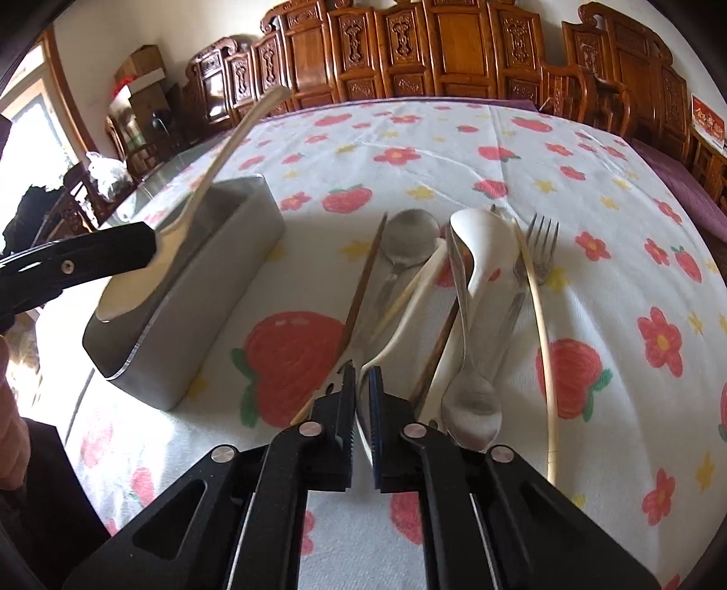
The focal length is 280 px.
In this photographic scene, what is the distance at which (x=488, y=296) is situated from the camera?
0.538 feet

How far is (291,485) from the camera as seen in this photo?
0.058 metres

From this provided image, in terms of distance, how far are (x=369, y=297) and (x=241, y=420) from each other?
0.112 m

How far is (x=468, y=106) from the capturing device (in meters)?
0.426

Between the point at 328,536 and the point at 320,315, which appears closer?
the point at 328,536

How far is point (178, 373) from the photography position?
0.508 feet

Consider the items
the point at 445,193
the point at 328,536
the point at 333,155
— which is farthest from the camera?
the point at 333,155

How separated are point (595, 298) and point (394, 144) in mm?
305

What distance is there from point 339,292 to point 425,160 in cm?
20.7

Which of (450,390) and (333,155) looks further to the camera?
(333,155)

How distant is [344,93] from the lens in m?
1.022

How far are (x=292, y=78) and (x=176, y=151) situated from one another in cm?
93.5

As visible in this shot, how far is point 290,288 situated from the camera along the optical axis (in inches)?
7.92

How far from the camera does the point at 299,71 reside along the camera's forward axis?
99.2 centimetres

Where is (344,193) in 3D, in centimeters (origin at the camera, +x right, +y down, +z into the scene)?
(-1.8, -11.5, 26.9)

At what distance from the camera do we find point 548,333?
139 mm

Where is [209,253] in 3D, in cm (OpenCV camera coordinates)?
(-10.3, -3.6, 16.8)

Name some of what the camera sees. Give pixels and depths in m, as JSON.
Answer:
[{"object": "metal fork", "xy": [540, 236], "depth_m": 0.184}, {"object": "brown chopstick", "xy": [364, 281], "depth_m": 0.191}, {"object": "white ladle spoon", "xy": [484, 245], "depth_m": 0.159}, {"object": "cream plastic fork", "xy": [416, 305], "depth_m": 0.169}, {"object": "metal spoon", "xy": [411, 238], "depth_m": 0.196}, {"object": "pale chopstick", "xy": [540, 317], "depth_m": 0.142}]
